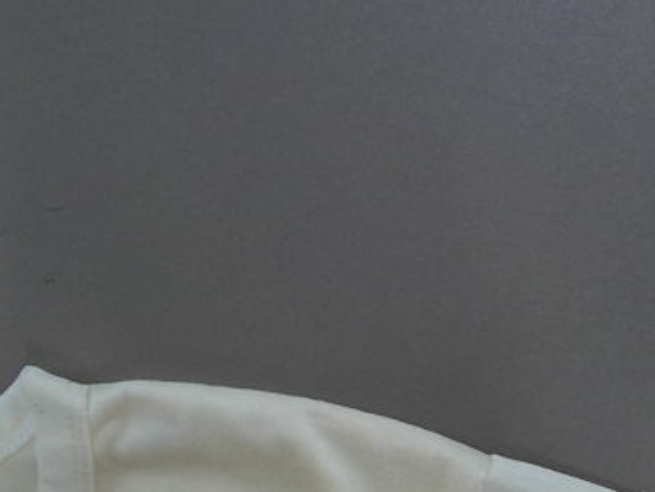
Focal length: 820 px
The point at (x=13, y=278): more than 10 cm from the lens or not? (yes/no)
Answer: Yes.
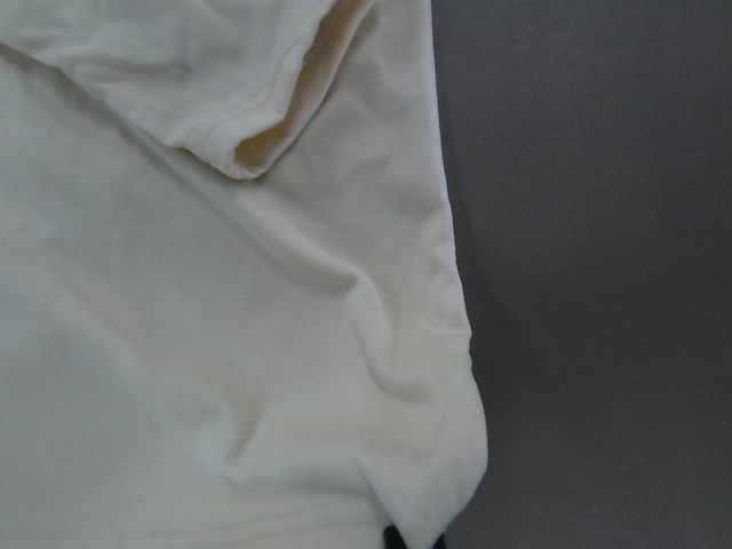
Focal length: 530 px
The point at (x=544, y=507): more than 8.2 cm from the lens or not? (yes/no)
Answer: Yes.
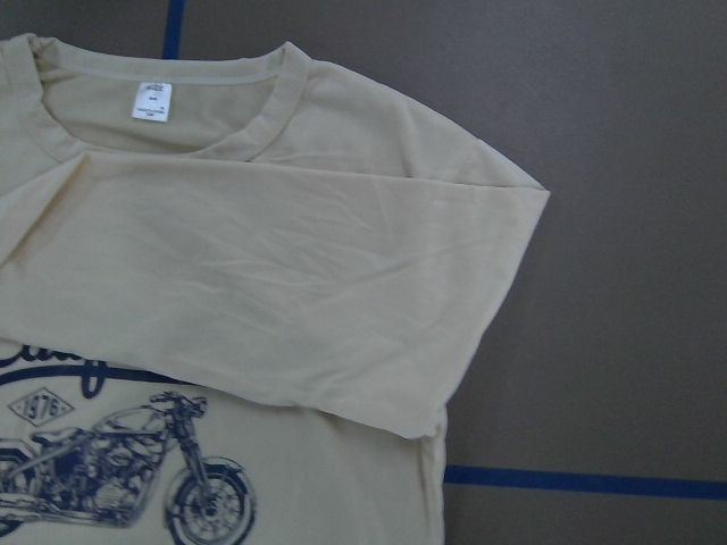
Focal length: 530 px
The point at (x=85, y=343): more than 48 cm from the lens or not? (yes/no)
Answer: No.
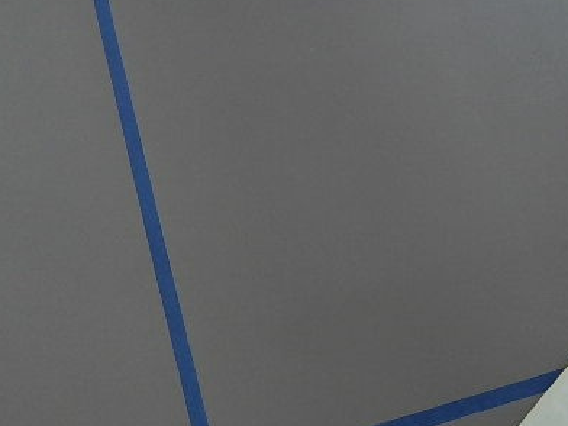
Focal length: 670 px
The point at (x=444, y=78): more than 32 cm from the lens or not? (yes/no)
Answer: Yes.
